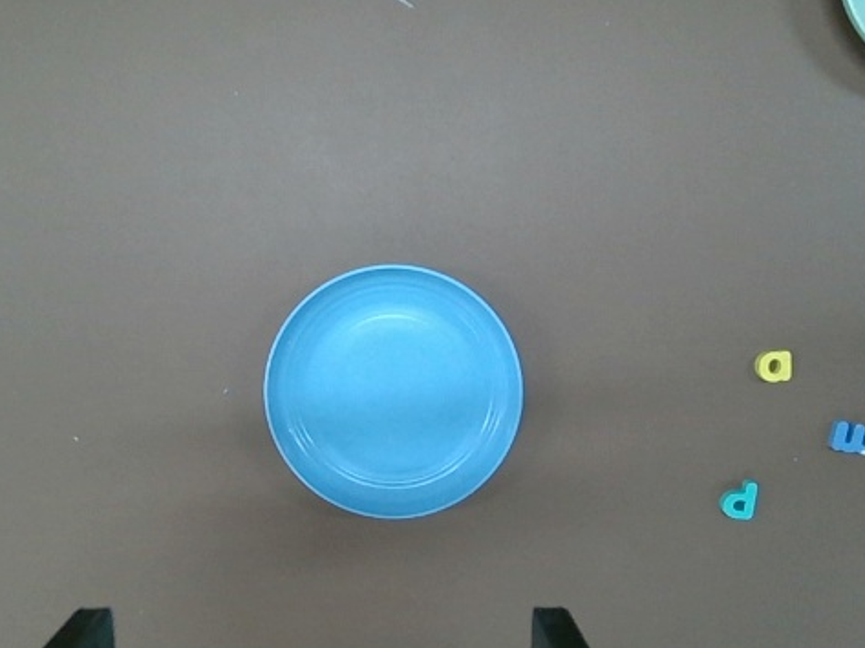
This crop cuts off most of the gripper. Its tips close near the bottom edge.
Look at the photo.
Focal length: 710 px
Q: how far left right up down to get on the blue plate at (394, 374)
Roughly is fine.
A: right 3 cm and up 1 cm
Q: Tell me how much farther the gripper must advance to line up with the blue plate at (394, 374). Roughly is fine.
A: around 40 cm
